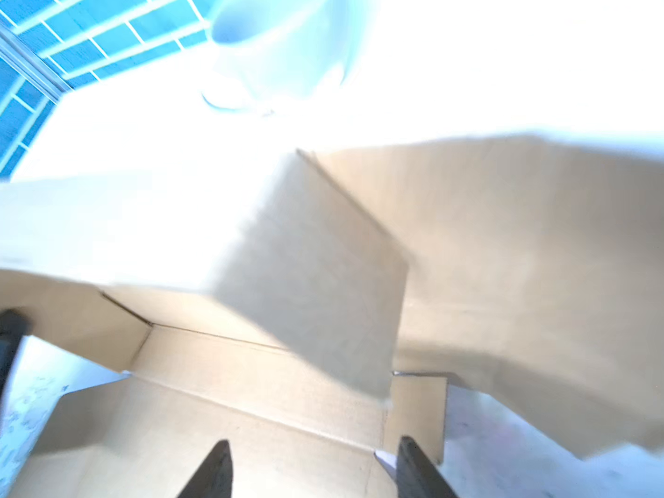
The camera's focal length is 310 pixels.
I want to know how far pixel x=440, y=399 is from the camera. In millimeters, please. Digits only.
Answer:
159
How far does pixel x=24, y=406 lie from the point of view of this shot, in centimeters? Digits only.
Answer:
25.5
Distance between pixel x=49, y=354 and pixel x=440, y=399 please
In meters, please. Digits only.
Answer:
0.343
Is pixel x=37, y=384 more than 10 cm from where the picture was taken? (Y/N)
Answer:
Y.
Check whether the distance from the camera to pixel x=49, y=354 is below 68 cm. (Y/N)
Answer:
Y.
